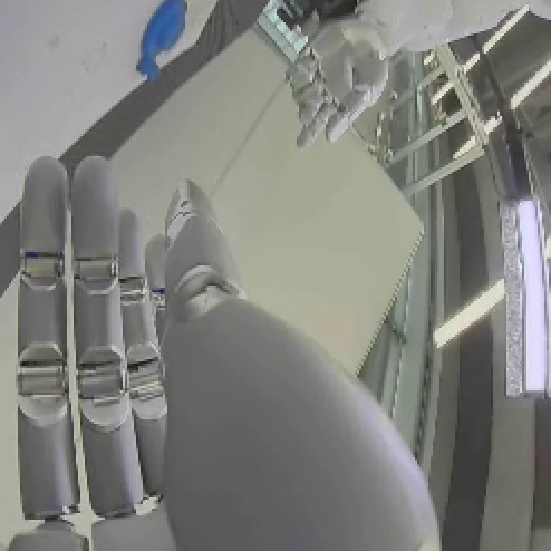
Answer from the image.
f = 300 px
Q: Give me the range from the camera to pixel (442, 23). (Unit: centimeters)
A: 34 cm
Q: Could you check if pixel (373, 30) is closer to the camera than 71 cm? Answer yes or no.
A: yes
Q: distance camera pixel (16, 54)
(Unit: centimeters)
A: 11 cm
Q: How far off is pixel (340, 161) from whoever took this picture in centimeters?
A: 128 cm
